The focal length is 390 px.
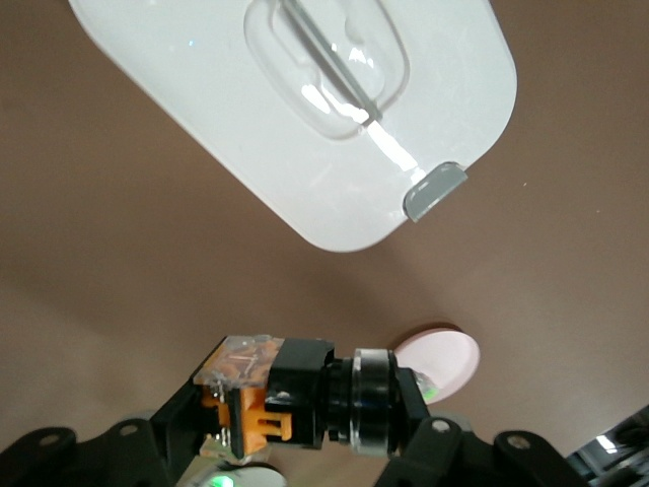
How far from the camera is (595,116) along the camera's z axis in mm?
549

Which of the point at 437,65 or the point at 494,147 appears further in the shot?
the point at 494,147

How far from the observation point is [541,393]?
2.849 feet

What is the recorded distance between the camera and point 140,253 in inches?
19.44

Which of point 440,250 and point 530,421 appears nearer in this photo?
point 440,250

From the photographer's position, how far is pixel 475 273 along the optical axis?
0.642 m

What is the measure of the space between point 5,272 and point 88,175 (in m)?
0.165

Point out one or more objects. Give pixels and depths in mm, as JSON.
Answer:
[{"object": "white lidded box", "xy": [202, 121], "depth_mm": 294}, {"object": "orange switch", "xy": [254, 419], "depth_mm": 125}]

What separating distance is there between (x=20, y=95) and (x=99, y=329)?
299 millimetres

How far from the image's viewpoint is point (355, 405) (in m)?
0.125

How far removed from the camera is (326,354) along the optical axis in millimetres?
140

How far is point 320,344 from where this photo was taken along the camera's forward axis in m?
0.148

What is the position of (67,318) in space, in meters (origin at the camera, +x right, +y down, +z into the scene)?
(-0.343, 0.093, 0.514)

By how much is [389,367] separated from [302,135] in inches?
8.90

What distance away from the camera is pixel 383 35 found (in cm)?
29.3

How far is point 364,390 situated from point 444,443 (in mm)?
31

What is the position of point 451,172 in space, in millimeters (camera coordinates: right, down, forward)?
(113, -68, 357)

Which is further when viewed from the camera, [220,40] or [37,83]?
[37,83]
